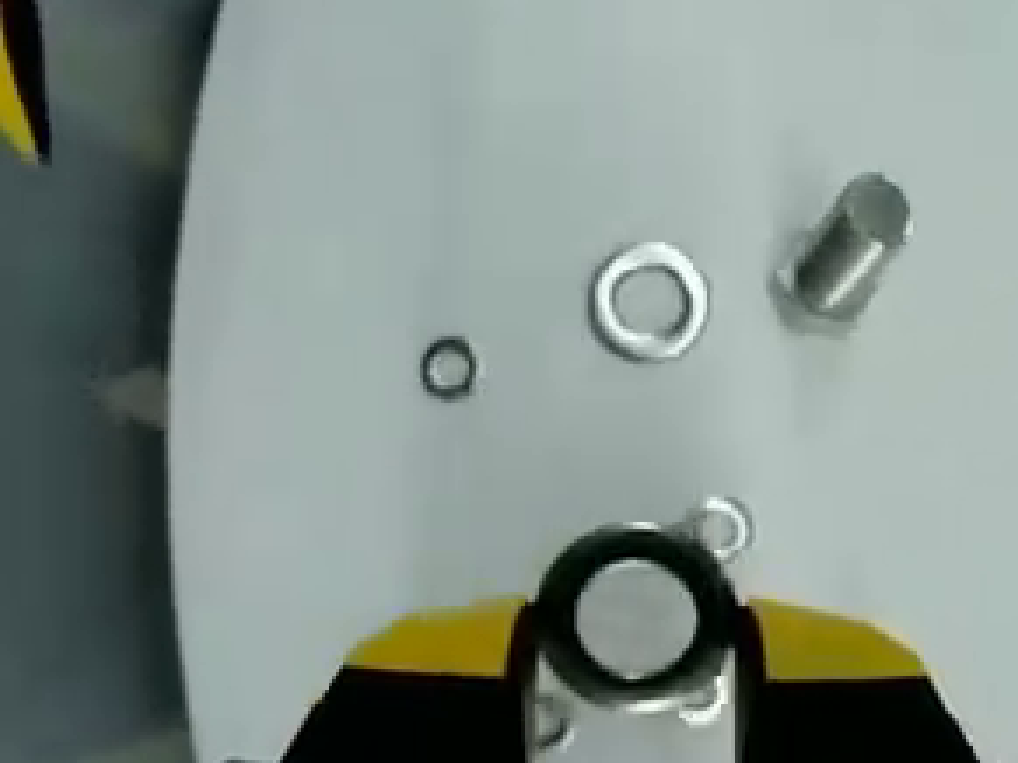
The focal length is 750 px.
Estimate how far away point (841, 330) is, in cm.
21.6
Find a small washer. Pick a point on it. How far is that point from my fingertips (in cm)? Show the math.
Where the fingertips would meet: at (627, 626), depth: about 12.5 cm
Small washer: at (655, 253), depth: about 22.5 cm
Ahead = object depth - fingertip depth = 22.5 - 12.5 = 10.0 cm
Right of the fingertips: about 1.1 cm
Down from the fingertips: about -7.2 cm
Straight-line distance = sqrt(ahead^2 + right^2 + down^2) = sqrt(10.0^2 + 1.1^2 + (-7.2)^2) = 12.4 cm
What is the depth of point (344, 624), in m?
0.203
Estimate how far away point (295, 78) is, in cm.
25.4
